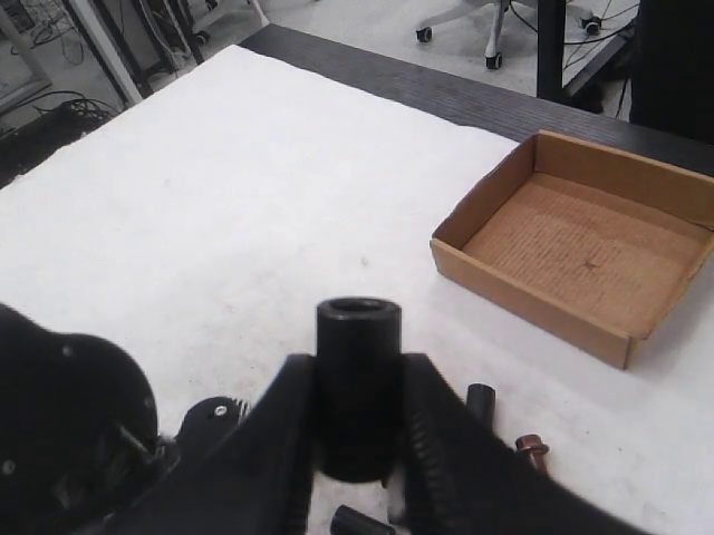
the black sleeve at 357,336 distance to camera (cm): 10.3
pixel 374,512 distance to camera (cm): 33.1
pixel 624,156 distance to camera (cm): 43.1
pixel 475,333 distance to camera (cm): 39.8
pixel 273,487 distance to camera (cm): 7.0
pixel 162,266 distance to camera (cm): 52.0
